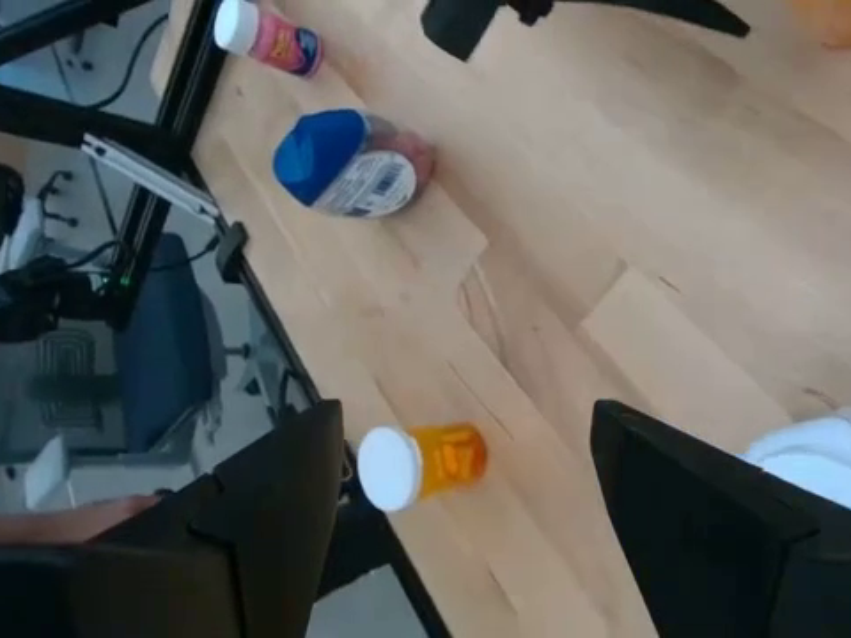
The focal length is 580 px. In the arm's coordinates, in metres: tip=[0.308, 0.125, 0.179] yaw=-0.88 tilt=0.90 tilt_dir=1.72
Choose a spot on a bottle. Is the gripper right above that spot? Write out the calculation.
Bottle: pixel (256, 34)
Going straight down, the gripper lands at: (778, 385)
Error right in the image ~ -0.323 m
Error up in the image ~ 0.255 m
Image right, in the arm's axes = (cos(yaw), sin(yaw)) = (cos(-0.88), sin(-0.88)) = (0.637, -0.771)
Image up, in the arm's axes = (-sin(yaw), cos(yaw)) = (0.771, 0.637)
Move = error right * image right + error up * image up = -0.323 * (0.637, -0.771) + 0.255 * (0.771, 0.637) = (-0.009, 0.411) m
Goal = tip + move = (0.308, 0.125) + (-0.009, 0.411) = (0.299, 0.536) m
Length of the move = sqrt((-0.009)**2 + 0.411**2) = 0.411 m
Lined up (within 0.02 m)? 0.411 >= 0.02, so no
